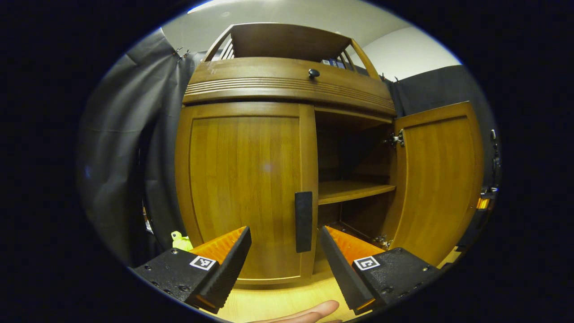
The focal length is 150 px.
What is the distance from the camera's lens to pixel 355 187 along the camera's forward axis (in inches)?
14.07

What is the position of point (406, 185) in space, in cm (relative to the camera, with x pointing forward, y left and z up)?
(25.9, -29.9, -6.1)

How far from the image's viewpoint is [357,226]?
0.473 metres

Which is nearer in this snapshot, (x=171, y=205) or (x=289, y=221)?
(x=289, y=221)

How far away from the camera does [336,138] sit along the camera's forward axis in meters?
0.610

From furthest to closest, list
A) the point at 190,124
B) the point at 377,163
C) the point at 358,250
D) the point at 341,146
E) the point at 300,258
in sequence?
the point at 341,146, the point at 377,163, the point at 300,258, the point at 190,124, the point at 358,250

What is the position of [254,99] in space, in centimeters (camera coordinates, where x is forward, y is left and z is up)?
(22.5, 5.7, 12.9)

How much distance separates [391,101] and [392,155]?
177mm

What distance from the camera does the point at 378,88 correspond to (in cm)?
28.3

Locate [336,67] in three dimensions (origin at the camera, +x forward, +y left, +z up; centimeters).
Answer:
(26.3, -12.4, 27.0)

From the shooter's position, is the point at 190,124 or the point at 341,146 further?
the point at 341,146

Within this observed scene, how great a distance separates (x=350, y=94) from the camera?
10.19 inches

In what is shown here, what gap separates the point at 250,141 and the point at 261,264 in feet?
0.898

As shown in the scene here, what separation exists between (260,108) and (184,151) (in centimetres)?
15.4

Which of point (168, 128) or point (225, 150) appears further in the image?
point (168, 128)

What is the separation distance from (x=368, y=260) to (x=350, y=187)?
1.072 ft

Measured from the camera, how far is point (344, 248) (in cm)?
9.2

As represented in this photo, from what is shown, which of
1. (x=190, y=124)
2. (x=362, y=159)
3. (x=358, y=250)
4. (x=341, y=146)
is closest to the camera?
(x=358, y=250)

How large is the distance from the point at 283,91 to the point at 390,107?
11.56 inches

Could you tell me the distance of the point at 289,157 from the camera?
23.6 cm

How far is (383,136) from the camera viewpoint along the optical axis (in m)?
0.344

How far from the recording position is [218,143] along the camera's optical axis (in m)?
0.210

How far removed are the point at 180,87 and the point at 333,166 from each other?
87.4 cm
